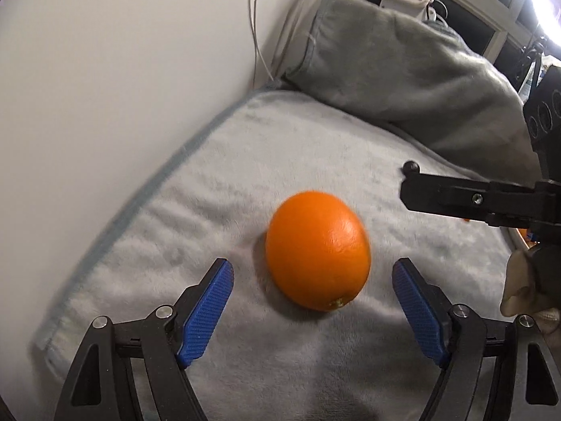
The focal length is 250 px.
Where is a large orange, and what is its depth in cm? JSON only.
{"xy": [317, 246], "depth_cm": 12.0}
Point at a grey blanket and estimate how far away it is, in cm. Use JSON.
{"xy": [283, 375], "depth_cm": 10.8}
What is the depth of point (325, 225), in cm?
12.7
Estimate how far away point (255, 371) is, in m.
0.10
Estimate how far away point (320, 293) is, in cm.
11.7
